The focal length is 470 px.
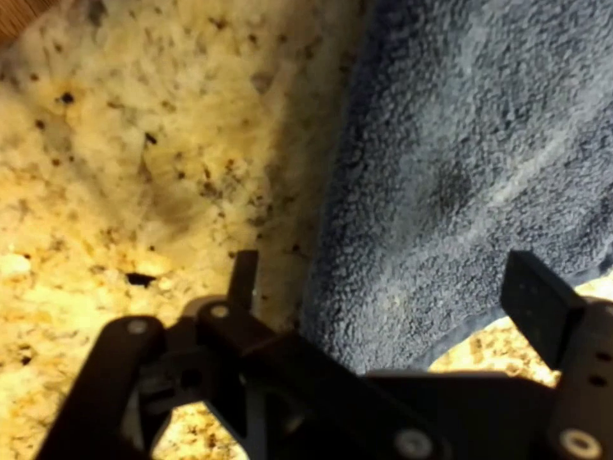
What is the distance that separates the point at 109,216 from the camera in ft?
0.53

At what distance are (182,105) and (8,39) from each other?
0.163ft

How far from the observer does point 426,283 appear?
0.640 feet

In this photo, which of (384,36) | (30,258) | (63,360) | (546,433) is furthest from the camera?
(63,360)

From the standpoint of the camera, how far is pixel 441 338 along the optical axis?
0.704 ft

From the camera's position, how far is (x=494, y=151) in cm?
16.1

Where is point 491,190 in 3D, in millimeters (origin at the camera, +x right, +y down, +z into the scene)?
(67, -14, 171)

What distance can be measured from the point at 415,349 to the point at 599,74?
0.424ft

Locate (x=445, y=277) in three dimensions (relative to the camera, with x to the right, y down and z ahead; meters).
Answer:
(0.057, 0.020, 0.195)

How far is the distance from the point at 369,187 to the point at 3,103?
11.4 centimetres

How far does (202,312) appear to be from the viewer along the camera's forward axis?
0.372ft

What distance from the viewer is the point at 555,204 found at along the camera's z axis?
0.19m

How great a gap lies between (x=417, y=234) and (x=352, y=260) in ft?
0.09

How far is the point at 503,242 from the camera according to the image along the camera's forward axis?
192mm

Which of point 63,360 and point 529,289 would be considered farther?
point 63,360

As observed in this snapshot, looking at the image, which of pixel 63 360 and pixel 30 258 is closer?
pixel 30 258

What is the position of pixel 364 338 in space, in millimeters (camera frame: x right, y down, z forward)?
(24, 46, 197)

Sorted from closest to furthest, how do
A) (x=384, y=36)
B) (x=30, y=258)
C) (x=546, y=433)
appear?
(x=546, y=433) → (x=384, y=36) → (x=30, y=258)

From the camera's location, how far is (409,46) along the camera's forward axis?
0.13 meters

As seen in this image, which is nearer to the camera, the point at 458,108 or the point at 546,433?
the point at 546,433

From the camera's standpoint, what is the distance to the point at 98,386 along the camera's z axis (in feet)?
0.29

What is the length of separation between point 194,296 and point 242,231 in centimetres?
3.4

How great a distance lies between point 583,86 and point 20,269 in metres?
0.20
